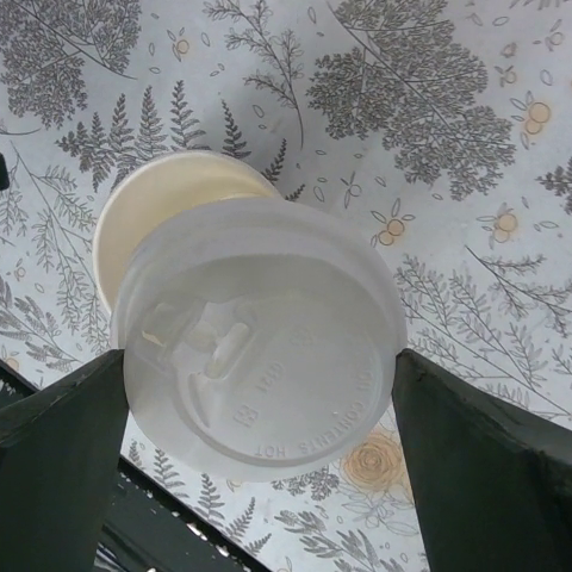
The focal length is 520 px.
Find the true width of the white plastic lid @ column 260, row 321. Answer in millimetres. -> About 80mm
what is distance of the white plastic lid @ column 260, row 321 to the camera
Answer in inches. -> About 5.4in
